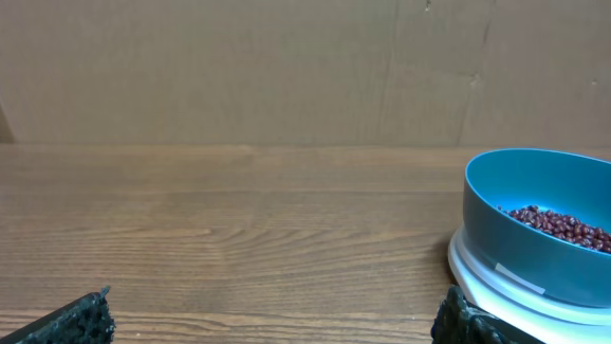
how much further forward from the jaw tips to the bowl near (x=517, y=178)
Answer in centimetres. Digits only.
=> 25.1
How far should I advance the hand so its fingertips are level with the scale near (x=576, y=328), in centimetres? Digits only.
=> 11.3
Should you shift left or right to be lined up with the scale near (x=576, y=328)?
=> right
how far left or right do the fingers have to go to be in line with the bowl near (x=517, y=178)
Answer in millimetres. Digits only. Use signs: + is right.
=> 245
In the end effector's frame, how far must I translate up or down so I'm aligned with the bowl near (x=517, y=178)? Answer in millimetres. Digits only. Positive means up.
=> -70
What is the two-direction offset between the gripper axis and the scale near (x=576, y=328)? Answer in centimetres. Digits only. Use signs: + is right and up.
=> 22.3, -13.2
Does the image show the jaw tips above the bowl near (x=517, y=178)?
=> no
